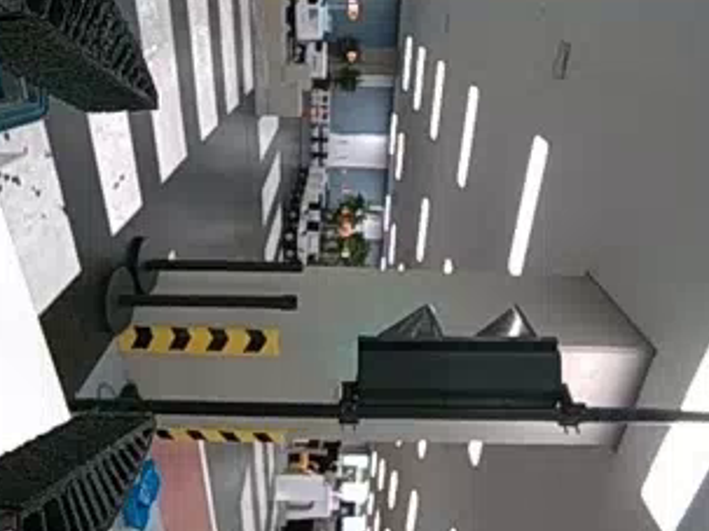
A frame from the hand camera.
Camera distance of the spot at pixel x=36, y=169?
1.78 meters
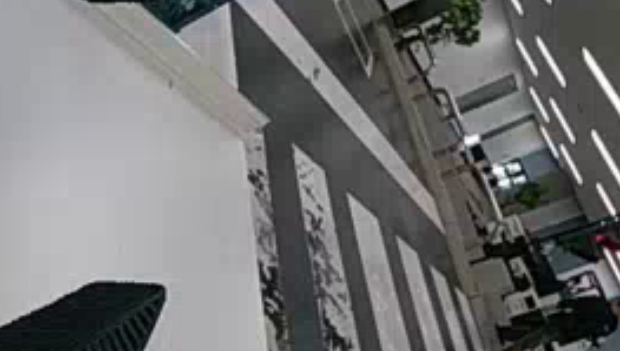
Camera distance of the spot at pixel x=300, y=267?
2.45 meters
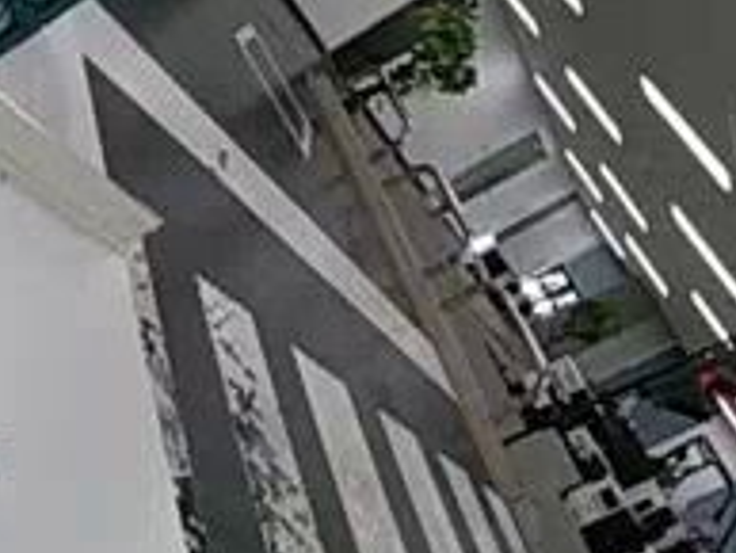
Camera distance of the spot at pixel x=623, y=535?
8.73 meters
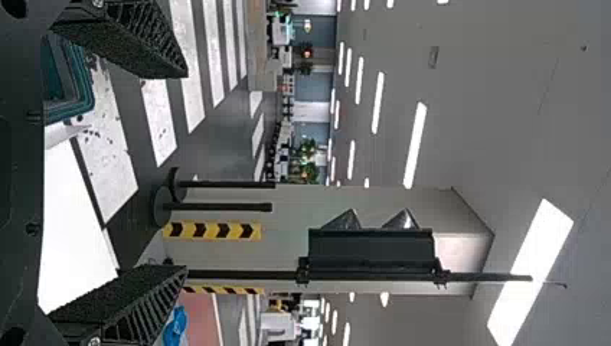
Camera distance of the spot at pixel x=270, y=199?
2.96 meters
